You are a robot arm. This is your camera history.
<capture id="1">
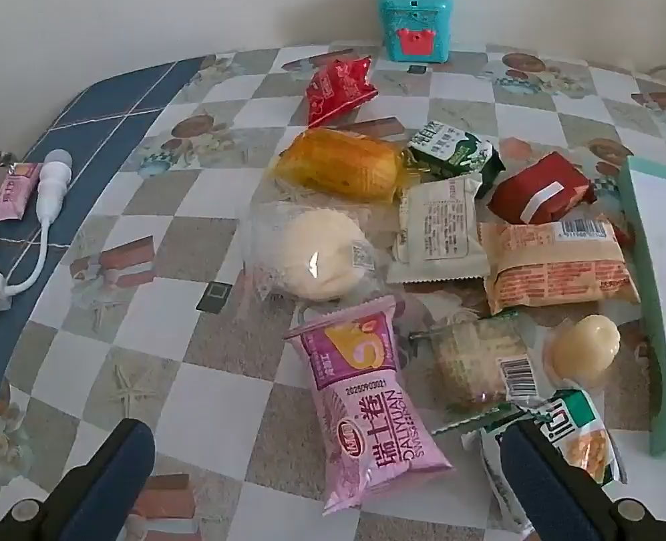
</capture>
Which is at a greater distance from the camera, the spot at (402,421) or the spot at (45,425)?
the spot at (45,425)
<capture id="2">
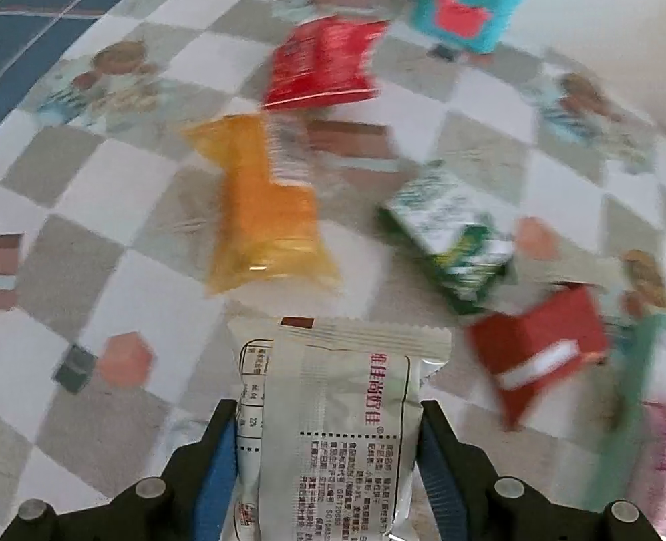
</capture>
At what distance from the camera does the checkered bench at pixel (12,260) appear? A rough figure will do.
20 cm
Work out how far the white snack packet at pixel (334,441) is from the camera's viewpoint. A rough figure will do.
10 cm
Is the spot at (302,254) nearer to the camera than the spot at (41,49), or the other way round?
the spot at (302,254)
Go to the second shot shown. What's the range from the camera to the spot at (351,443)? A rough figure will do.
10 cm
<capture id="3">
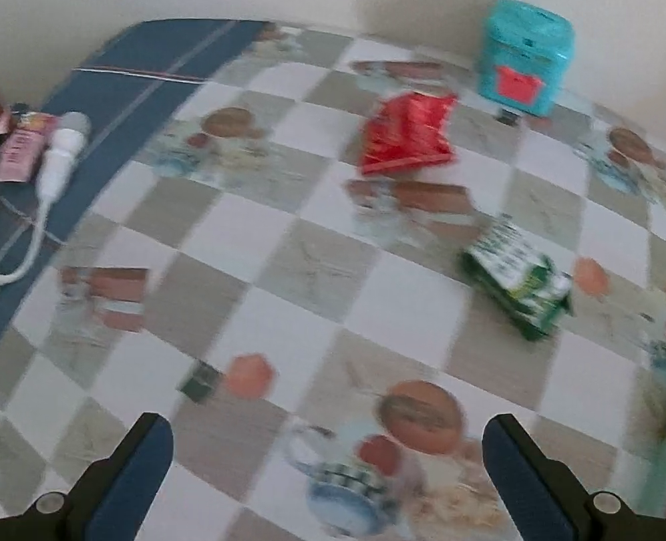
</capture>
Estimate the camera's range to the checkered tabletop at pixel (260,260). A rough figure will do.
28 cm
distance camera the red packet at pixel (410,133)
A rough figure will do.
28 cm
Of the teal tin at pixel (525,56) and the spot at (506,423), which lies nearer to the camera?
the spot at (506,423)
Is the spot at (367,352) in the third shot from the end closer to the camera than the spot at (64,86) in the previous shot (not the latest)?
yes
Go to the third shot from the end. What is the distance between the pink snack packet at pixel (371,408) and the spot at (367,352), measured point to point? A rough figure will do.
3 cm
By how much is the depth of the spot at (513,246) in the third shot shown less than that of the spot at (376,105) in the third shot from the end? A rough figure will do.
14 cm
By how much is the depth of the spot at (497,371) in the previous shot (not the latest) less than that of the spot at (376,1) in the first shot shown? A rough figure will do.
25 cm
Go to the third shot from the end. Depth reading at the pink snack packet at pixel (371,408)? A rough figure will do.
18 cm
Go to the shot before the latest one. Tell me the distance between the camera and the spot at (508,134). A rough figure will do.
26 cm
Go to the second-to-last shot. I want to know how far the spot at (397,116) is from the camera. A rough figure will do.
25 cm
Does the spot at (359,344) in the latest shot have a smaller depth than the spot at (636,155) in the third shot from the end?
yes
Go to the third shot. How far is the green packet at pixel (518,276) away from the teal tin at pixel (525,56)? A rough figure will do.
20 cm
